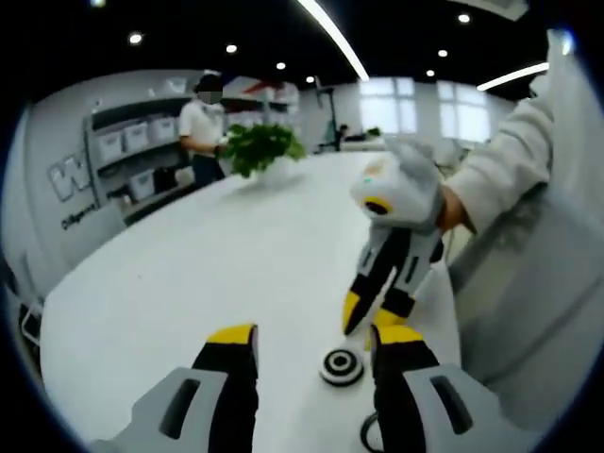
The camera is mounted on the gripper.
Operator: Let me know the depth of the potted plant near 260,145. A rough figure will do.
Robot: about 711 mm
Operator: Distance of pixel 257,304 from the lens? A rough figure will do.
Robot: about 261 mm
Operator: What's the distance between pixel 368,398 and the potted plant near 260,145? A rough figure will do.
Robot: about 794 mm
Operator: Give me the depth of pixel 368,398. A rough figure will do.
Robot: about 130 mm
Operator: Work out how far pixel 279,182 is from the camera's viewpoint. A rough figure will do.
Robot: about 839 mm
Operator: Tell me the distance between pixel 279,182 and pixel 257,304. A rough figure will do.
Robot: about 659 mm
